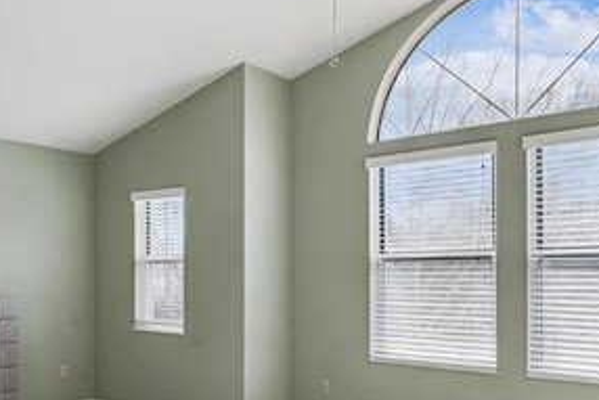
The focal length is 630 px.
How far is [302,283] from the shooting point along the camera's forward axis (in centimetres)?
515

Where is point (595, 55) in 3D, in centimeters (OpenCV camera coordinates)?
(175, -84, 424)

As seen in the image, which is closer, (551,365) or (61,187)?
(551,365)

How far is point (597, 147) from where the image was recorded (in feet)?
13.6

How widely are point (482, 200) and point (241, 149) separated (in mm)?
1743

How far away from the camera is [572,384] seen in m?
4.03

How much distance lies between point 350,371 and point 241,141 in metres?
1.94

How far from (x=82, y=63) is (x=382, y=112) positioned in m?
2.21

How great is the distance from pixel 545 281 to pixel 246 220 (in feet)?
6.78

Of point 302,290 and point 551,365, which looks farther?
point 302,290

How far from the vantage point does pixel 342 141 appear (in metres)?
5.07

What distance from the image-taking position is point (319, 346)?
5.00 meters

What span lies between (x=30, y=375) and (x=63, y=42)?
2.89m

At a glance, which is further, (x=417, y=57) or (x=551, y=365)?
(x=417, y=57)

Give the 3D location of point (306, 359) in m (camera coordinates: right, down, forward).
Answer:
(0.05, 1.30, 5.05)

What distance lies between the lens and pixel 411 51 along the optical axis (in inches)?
194

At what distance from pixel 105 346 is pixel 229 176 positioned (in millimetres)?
2119

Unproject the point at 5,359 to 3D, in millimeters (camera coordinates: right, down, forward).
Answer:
(-2498, 1342, 4955)

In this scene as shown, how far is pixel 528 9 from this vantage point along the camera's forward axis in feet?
14.8

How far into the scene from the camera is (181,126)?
5298mm

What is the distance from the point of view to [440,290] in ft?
15.1
